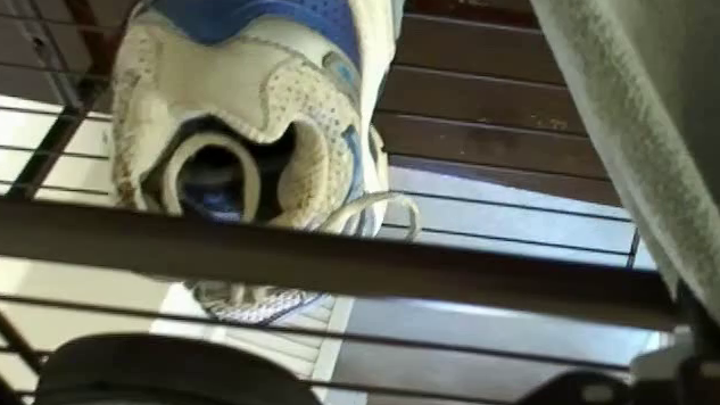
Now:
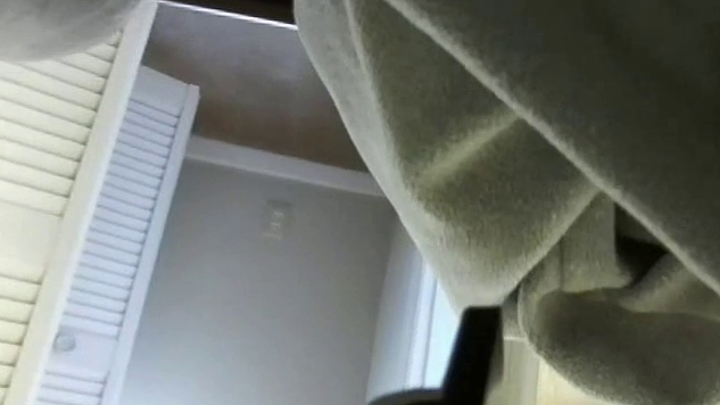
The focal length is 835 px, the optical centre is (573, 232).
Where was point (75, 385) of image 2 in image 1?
out of view
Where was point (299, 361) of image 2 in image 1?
out of view
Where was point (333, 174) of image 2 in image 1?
out of view
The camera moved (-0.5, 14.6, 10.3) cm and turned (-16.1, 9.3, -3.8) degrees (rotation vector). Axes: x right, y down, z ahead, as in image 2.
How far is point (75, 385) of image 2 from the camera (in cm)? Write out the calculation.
In image 1: out of view, so can't triangulate
Depth: about 226.1 cm
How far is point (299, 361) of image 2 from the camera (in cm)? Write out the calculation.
In image 1: out of view, so can't triangulate
Depth: about 282.3 cm
